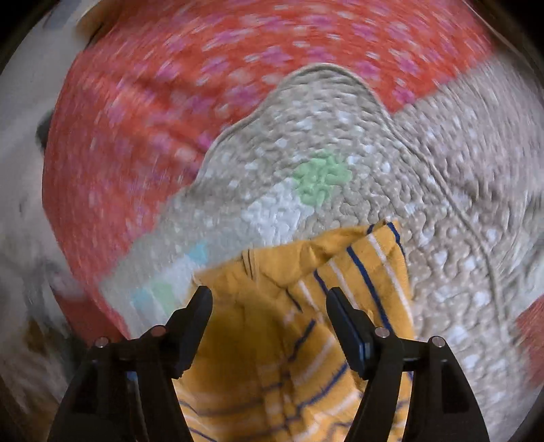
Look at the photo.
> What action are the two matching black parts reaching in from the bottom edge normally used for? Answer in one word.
Gripping
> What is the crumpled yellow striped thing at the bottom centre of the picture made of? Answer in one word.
Fabric
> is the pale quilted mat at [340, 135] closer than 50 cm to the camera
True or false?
True
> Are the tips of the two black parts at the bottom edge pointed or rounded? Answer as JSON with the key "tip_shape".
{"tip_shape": "rounded"}
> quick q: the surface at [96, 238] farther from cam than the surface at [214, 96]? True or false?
True
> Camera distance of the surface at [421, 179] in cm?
17.2 cm
